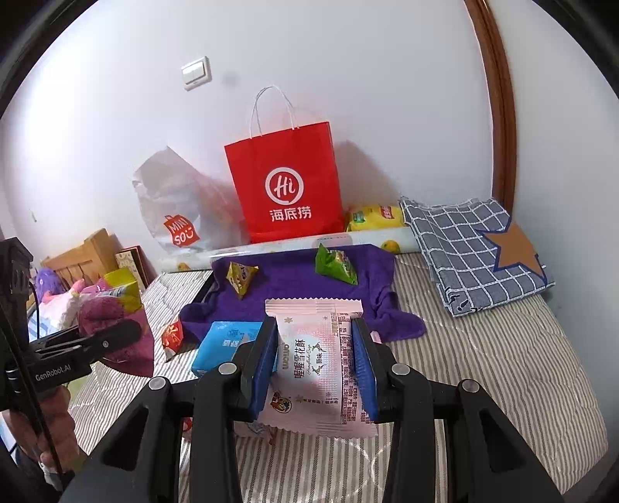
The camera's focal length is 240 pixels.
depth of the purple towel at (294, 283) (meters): 0.448
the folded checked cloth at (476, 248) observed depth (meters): 0.392
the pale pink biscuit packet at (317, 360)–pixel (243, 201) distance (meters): 0.483
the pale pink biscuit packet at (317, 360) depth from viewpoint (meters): 0.101
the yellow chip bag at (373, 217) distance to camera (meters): 0.539
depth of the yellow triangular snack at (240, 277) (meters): 0.432
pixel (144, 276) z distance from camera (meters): 0.808
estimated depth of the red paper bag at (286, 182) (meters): 0.478
